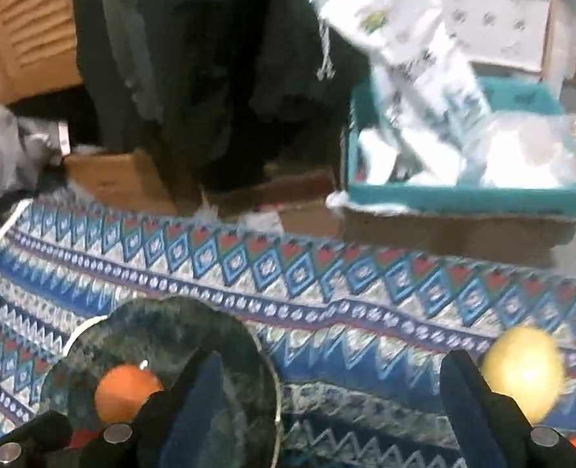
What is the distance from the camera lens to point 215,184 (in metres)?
0.877

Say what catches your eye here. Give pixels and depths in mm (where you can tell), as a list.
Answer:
- yellow fruit (525, 371): 229 mm
- teal crate (470, 190): 449 mm
- dark glass bowl (230, 355)

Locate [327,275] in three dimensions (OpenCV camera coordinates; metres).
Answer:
(0.037, 0.039, 0.378)

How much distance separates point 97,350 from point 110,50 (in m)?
0.466

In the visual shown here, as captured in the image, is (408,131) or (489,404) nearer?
(489,404)

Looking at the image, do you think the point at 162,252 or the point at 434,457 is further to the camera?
the point at 162,252

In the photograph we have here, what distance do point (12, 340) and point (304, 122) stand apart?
0.552 m

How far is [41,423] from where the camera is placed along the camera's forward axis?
131mm

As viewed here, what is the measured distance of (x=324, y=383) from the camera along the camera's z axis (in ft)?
0.944

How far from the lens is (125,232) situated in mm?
465

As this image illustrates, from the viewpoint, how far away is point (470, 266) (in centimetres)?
34.0

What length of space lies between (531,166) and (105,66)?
2.215 feet

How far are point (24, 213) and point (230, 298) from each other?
0.404 metres

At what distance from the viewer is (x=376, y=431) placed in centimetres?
26.1

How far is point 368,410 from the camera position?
272 millimetres

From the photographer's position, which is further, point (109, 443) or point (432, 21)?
point (432, 21)

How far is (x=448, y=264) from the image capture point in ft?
1.129

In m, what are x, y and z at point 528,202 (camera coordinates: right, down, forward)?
(0.305, -0.044, 0.443)
